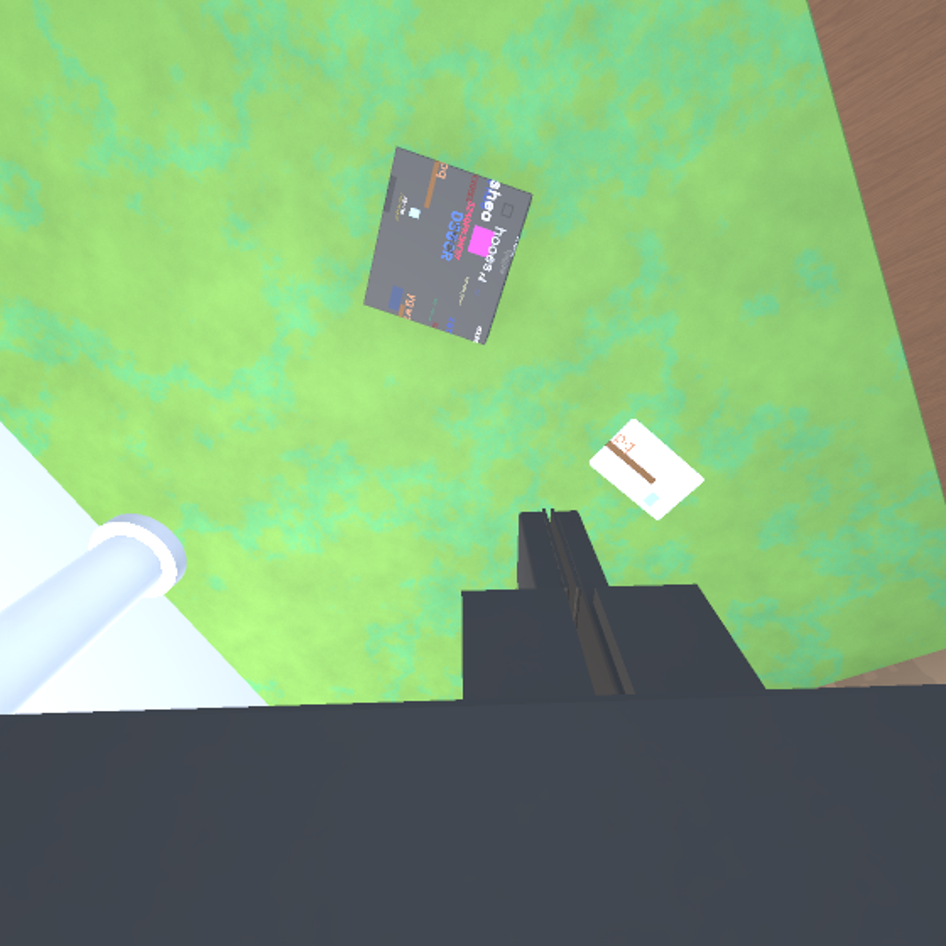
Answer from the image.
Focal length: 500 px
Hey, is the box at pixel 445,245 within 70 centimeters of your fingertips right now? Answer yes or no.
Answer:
yes
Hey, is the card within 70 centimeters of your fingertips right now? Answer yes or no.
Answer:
yes
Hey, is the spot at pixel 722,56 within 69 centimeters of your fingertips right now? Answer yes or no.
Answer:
yes
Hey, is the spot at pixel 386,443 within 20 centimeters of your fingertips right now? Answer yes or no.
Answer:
no
